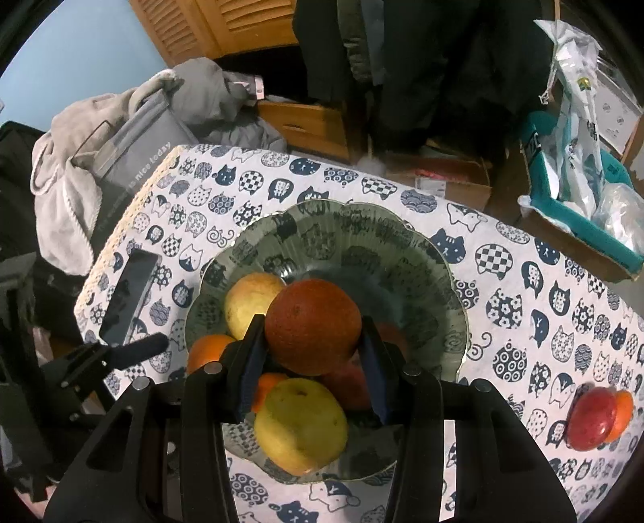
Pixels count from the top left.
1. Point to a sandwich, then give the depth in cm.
This image doesn't seem to have a sandwich in it.
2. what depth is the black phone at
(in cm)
About 29 cm from the camera.
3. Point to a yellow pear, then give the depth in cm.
(251, 299), 19 cm
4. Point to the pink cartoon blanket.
I can't see the pink cartoon blanket here.
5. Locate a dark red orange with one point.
(312, 326)
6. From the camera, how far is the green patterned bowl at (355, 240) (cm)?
25 cm, roughly.
